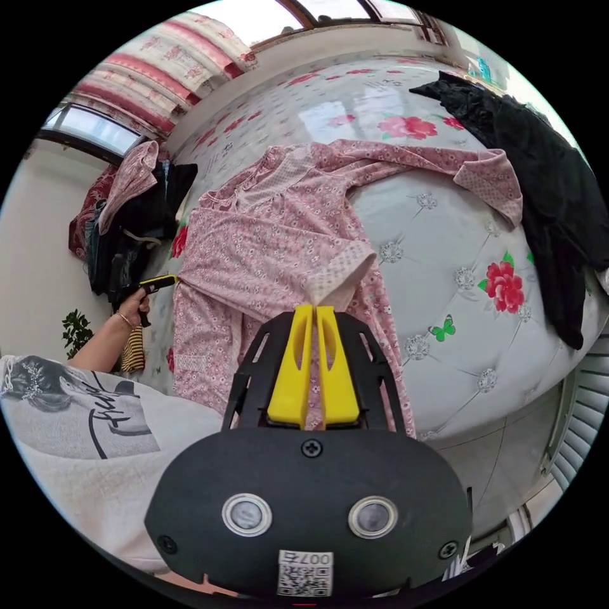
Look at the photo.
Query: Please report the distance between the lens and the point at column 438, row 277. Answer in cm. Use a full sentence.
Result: The point at column 438, row 277 appears at a camera distance of 20 centimetres.
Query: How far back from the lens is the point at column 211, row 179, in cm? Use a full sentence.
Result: Looking through the camera, the point at column 211, row 179 is about 52 centimetres away.
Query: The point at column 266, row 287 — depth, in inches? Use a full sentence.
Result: The range from the camera to the point at column 266, row 287 is 11 inches.
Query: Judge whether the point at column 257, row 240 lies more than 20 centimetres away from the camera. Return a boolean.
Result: true
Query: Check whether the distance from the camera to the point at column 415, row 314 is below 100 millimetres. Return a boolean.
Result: false
